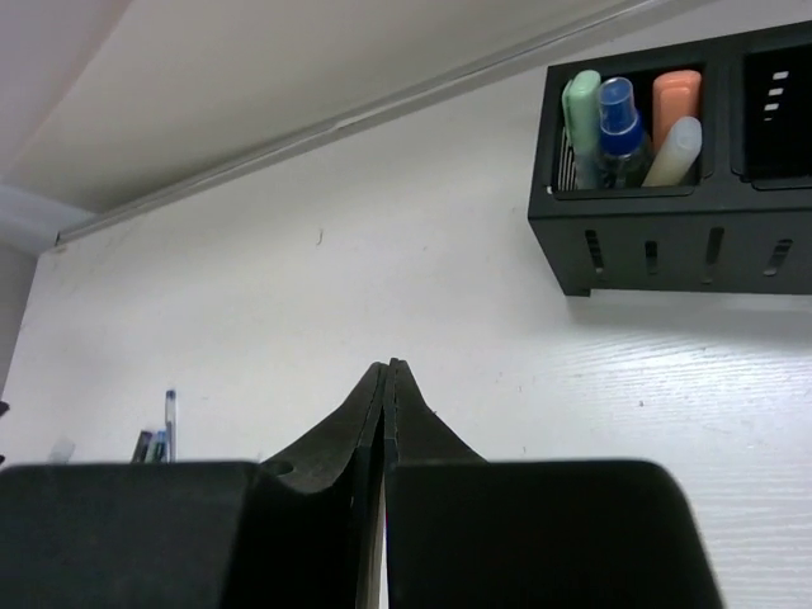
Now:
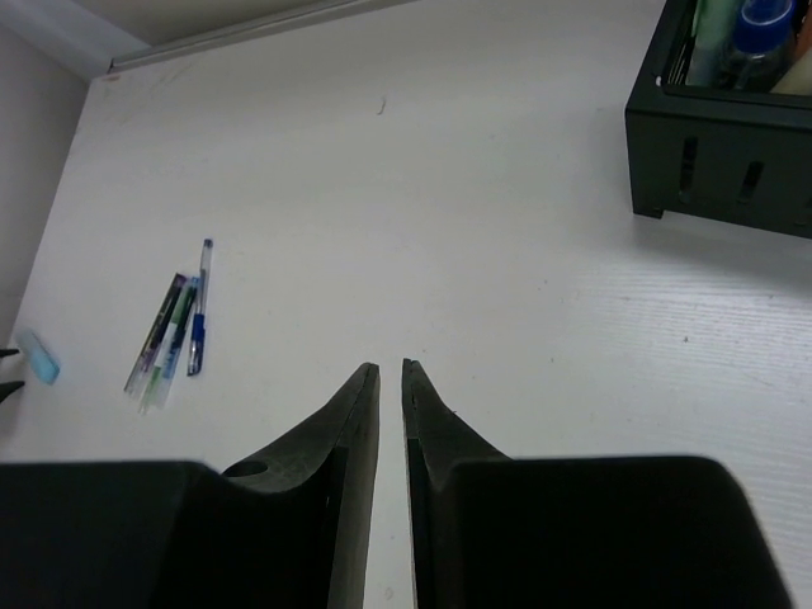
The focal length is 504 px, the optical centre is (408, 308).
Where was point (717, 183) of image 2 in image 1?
[625, 261]
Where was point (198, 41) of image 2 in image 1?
[140, 204]
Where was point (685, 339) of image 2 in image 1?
[641, 403]
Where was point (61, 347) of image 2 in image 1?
hidden
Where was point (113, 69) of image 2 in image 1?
[60, 241]
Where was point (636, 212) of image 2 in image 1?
[566, 294]
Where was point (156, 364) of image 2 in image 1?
hidden
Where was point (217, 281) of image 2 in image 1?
[184, 430]
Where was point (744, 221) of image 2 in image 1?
[660, 287]
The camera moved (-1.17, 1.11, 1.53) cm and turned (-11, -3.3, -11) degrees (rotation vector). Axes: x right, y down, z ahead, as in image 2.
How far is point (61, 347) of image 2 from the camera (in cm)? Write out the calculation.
In image 1: hidden, so can't triangulate
Depth ≈ 62.0 cm
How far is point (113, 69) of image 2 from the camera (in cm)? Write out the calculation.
In image 1: (60, 241)
Lens distortion: small
Without the rotation = (60, 241) rotated by (11, 3.3, 11) degrees = (111, 78)
Parallax in y = 78 - 69 = 9 px, too small to triangulate
Depth ≈ 74.2 cm
